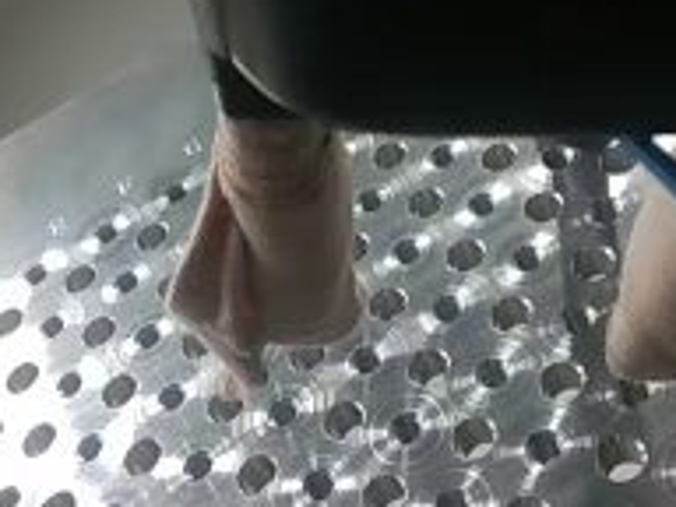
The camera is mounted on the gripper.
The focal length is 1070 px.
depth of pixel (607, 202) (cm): 22.1
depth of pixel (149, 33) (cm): 156.1
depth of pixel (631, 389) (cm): 19.1
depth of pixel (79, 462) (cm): 23.1
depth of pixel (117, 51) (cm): 155.9
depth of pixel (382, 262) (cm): 23.4
